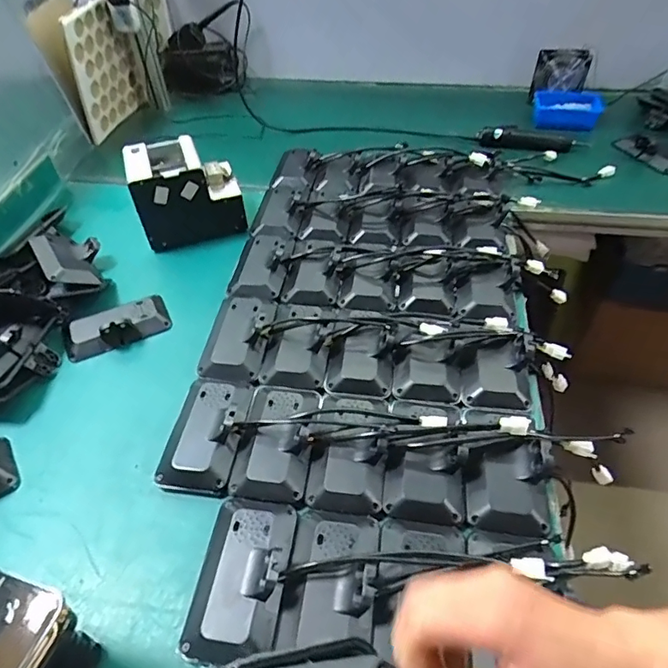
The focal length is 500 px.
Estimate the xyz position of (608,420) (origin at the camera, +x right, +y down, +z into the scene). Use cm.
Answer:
(78.5, 24.6, 142.0)

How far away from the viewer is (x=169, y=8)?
136.3 centimetres

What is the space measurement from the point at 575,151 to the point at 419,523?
0.937 meters

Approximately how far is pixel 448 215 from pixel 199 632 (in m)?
0.755

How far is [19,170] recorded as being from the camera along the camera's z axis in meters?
0.959

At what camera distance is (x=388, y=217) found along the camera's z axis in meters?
0.918

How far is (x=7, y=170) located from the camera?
3.132 ft

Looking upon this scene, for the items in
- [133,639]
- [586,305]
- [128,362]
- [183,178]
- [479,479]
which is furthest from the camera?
[586,305]

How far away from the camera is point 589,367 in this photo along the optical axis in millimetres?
1573

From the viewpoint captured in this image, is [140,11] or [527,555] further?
[140,11]

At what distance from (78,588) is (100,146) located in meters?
1.055

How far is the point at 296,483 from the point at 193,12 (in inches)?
52.98

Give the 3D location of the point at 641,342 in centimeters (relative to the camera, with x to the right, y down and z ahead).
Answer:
(90.0, 2.6, 145.5)

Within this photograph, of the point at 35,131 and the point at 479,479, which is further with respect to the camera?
the point at 35,131

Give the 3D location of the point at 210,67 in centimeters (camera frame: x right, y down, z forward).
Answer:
(-33.5, -72.2, 134.3)

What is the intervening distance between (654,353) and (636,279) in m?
0.316

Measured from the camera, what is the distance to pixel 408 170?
1.046 metres

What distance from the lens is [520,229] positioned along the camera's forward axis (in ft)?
3.291

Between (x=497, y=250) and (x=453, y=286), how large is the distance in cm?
8.9

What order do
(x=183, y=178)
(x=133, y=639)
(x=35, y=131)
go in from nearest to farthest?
1. (x=133, y=639)
2. (x=183, y=178)
3. (x=35, y=131)

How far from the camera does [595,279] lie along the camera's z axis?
51.82 inches

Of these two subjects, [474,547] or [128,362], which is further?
[128,362]

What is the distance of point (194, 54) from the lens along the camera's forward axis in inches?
52.58
